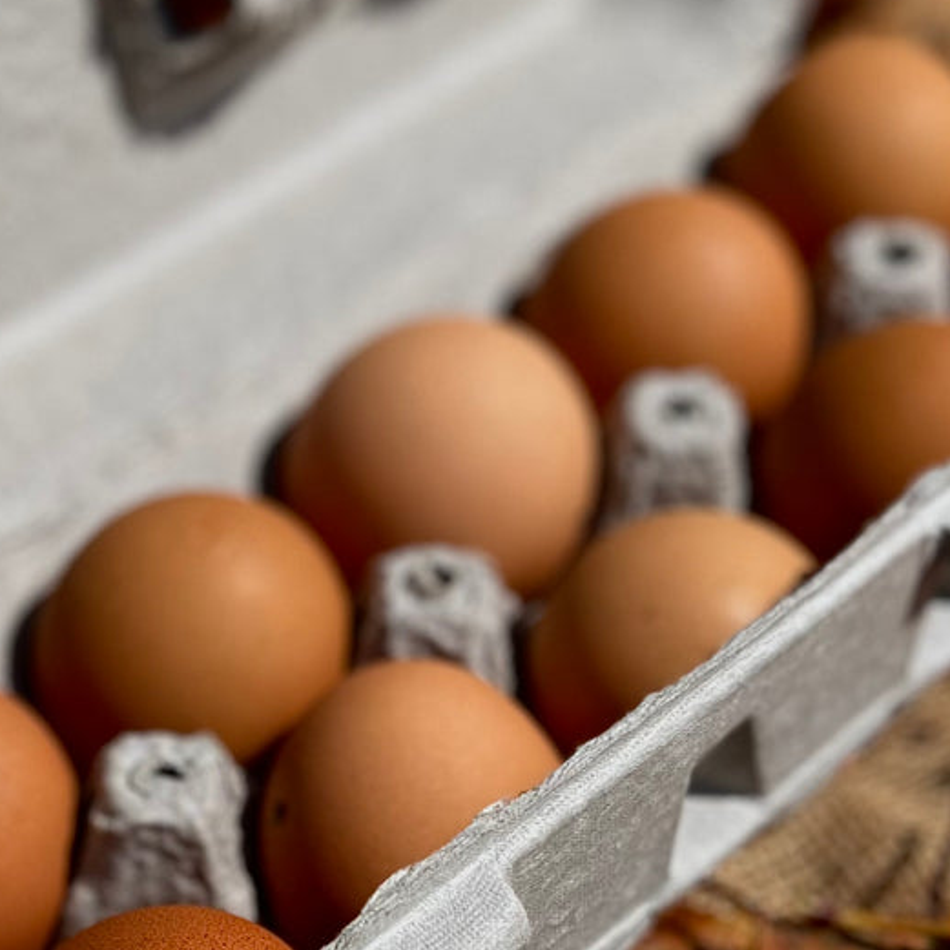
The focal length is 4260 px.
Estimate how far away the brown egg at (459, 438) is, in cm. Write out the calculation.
Edge pixels: (276, 461), (601, 459)
Actual size ≈ 4.7 cm
Size in pixels = √((601 − 276)² + (461 − 459)²) = 325 px
Depth = focal length × actual size ÷ size in pixels = 4260 × 4.7 ÷ 325 = 61.6 cm
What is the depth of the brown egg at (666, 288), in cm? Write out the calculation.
Edge pixels: (519, 305), (811, 305)
Actual size ≈ 4.3 cm
Size in pixels = 811 − 519 = 292 px
Depth = focal length × actual size ÷ size in pixels = 4260 × 4.3 ÷ 292 = 62.7 cm
